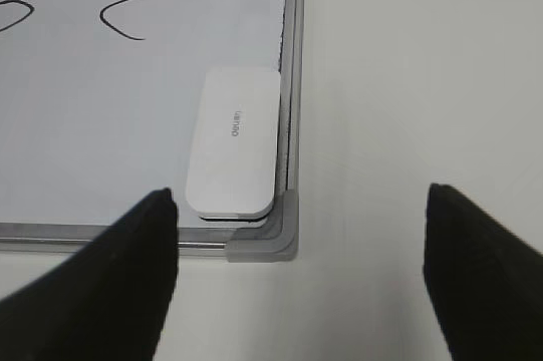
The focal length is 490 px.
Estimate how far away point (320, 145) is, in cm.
38.7
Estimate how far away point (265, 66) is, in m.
0.431
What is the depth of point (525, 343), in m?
0.073
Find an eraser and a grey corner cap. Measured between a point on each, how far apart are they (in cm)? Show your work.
Eraser: pixel (235, 141), depth ≈ 35.4 cm
Grey corner cap: pixel (266, 238), depth ≈ 32.9 cm
Gap across the image ≈ 6.8 cm
Depth gap = 35.4 - 32.9 = 2.5 cm
Total distance = sqrt(gap across the image^2 + depth gap^2) = sqrt(6.8^2 + 2.5^2) = 7.2 cm
